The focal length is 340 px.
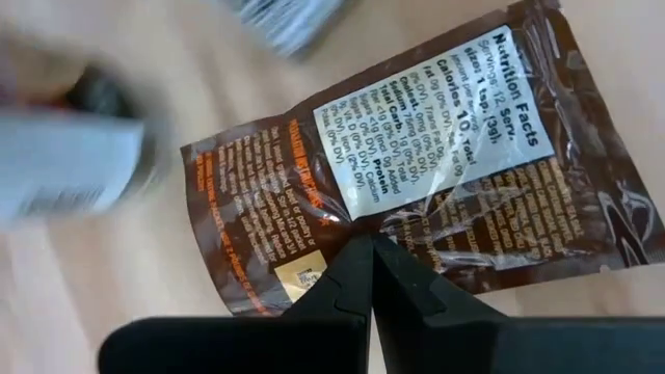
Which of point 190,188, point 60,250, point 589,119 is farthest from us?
point 60,250

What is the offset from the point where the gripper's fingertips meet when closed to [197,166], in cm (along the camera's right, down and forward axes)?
(-5.7, -2.6, 0.0)

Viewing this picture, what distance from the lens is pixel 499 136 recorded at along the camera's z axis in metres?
0.088

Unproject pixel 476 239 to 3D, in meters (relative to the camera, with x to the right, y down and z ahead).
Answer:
(0.037, 0.014, 0.091)

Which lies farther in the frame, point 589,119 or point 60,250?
point 60,250

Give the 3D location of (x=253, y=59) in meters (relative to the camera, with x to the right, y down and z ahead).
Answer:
(-0.026, -0.039, 0.103)

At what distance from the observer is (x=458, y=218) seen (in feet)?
0.299

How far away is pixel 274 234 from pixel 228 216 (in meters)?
0.016

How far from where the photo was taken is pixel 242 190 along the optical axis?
0.105m

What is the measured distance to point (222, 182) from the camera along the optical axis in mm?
107

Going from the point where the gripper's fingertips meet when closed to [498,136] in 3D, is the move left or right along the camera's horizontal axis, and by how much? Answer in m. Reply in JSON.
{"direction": "right", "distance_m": 0.031}

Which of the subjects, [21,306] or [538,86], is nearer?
[538,86]

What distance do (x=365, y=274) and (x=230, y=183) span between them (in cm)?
5.5

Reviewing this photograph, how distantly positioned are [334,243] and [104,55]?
10.2 centimetres

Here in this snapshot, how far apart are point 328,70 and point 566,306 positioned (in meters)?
0.094

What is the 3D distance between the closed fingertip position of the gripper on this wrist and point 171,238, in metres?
0.070

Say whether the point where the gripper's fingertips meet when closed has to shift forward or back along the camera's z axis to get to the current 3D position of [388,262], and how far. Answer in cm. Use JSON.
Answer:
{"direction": "back", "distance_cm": 2.7}

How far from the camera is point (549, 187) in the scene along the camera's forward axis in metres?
0.086

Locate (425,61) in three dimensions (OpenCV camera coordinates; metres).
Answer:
(0.024, -0.035, 0.094)

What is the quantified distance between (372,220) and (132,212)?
8.8 centimetres

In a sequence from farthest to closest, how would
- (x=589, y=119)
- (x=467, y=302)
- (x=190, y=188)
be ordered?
(x=190, y=188) → (x=589, y=119) → (x=467, y=302)

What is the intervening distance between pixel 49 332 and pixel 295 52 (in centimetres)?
14.8

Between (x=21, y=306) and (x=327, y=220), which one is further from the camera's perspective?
(x=21, y=306)

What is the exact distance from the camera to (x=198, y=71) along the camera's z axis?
10.7 cm

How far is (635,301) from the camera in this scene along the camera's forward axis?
86 mm

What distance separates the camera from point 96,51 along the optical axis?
11.5 cm

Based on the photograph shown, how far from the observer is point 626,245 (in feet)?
0.267
